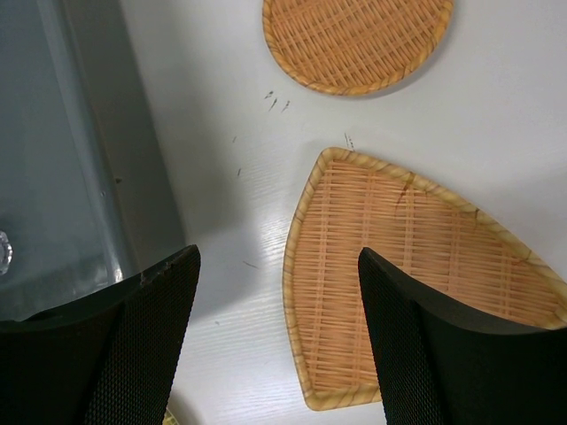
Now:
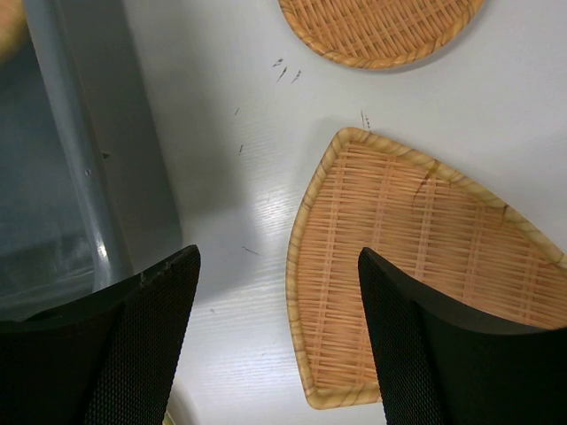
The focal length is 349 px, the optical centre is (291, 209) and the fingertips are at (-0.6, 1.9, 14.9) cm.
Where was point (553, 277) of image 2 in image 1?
[525, 273]
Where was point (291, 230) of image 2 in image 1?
[286, 243]
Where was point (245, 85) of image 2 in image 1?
[241, 116]
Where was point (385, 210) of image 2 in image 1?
[371, 221]
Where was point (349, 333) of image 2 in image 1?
[344, 338]
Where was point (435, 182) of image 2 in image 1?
[413, 193]
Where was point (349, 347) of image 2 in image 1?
[344, 351]
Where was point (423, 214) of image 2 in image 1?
[406, 223]
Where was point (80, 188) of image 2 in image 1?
[96, 210]
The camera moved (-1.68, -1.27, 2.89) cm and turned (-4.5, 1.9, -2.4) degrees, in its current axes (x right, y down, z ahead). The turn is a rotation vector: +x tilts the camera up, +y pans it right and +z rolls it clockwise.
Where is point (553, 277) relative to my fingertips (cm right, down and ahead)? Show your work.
Match in image 1: (525, 273)
Lens distortion: small
Without the rotation = (525, 273) rotated by (4.5, -1.9, 2.4) degrees = (504, 253)
Parallax in x = 504 − 553 = -49 px
Pixels from centre = 504 − 291 = 213 px
Depth = (focal length × move right − pixels from centre × move ahead) / parallax = (349 × (-1.68) − 213 × 2.89) / (-49) = (-586.32 − 615.57) / (-49) = -1201.89 / (-49) = 24.5 cm
Right of the camera ≈ 18.7 cm
Down from the camera ≈ 4.8 cm
From the fingertips = (right, down, depth) − fingertips = (18.7, 4.8, 24.5) − (-0.6, 1.9, 14.9) = (19.3, 2.9, 9.6) cm
If I closed now, would that point be between the fingertips? no
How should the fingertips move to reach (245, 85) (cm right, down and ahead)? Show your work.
Match in image 1: (241, 116)
Lens distortion: small
Without the rotation = (241, 116) rotated by (4.5, -1.9, 2.4) degrees = (232, 83)
Parallax in x = 232 − 245 = -13 px
Pixels from centre = 232 − 291 = -59 px
Depth = (focal length × move right − pixels from centre × move ahead) / parallax = (349 × (-1.68) − (-59) × 2.89) / (-13) = (-586.32 − (-170.51)) / (-13) = -415.81 / (-13) = 32.0 cm
Right of the camera ≈ -4.2 cm
Down from the camera ≈ -11.5 cm
From the fingertips = (right, down, depth) − fingertips = (-4.2, -11.5, 32.0) − (-0.6, 1.9, 14.9) = (-3.6, -13.4, 17.1) cm
If I closed now, would that point be between the fingertips? no
